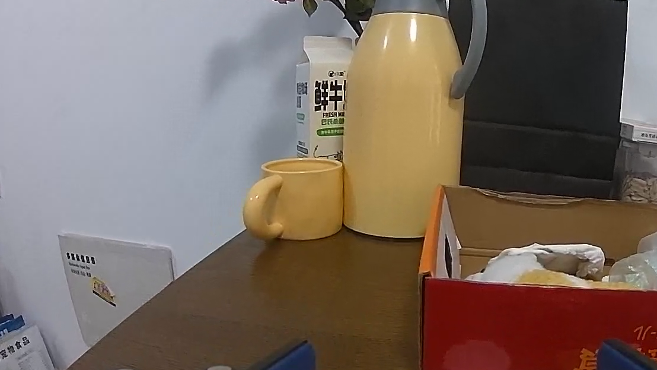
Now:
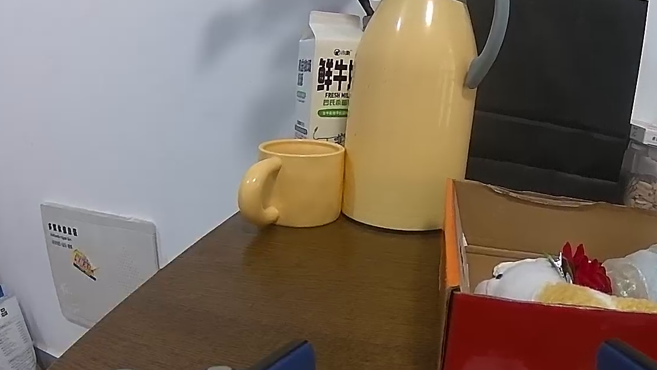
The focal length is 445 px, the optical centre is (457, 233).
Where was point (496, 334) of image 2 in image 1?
[468, 315]
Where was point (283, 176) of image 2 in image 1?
[284, 193]
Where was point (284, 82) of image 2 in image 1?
[284, 105]
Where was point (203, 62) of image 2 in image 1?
[208, 91]
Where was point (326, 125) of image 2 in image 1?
[325, 144]
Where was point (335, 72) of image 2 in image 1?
[331, 92]
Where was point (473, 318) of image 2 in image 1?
[448, 303]
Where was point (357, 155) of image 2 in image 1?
[354, 170]
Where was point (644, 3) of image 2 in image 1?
[624, 3]
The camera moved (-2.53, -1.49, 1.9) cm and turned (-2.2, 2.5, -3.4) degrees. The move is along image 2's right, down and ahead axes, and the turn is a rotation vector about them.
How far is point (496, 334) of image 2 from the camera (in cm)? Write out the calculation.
Same point in image 1: (468, 315)
Lens distortion: small
With the camera's turn undone = (468, 315) rotated by (2.2, -2.5, 3.4) degrees = (444, 297)
Disparity in x = 444 - 496 = -52 px
Pixels from centre = 444 - 457 = -13 px
Depth = (focal length × move right - pixels from centre × move ahead) / disparity = (445 × (-2.53) - (-13) × 1.9) / (-52) = (-1125.85 - (-24.7)) / (-52) = -1101.15 / (-52) = 21.2 cm
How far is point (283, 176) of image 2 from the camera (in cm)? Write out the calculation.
Same point in image 1: (284, 193)
Lens distortion: too large to triangulate
Depth ≈ 41.8 cm
